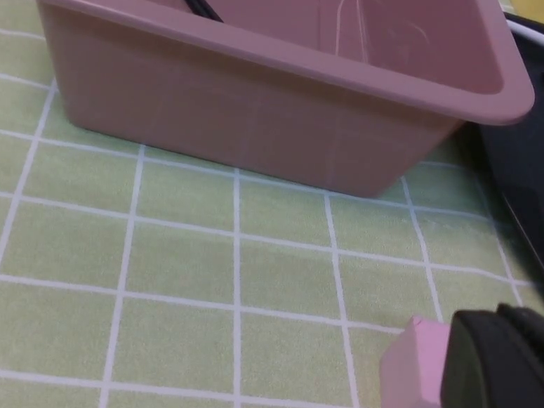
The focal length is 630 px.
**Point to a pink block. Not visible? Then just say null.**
(415, 374)

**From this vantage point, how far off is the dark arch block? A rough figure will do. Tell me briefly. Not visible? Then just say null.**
null

